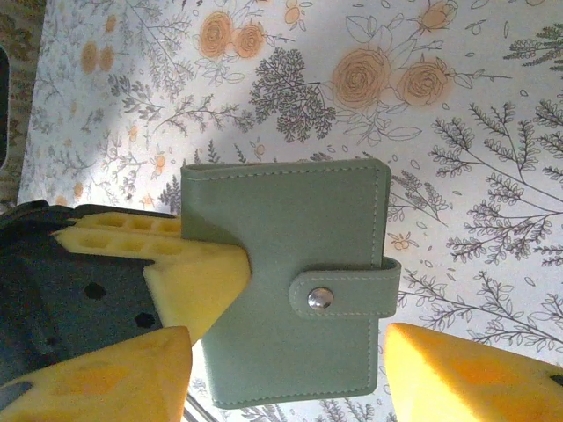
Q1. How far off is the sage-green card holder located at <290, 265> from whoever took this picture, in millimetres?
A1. 132mm

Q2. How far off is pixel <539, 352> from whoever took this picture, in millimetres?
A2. 176mm

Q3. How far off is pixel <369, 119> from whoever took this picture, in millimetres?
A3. 224mm

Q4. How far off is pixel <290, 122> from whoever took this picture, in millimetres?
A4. 258mm

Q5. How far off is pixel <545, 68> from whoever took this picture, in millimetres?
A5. 172mm

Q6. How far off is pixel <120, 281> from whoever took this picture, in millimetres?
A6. 103mm

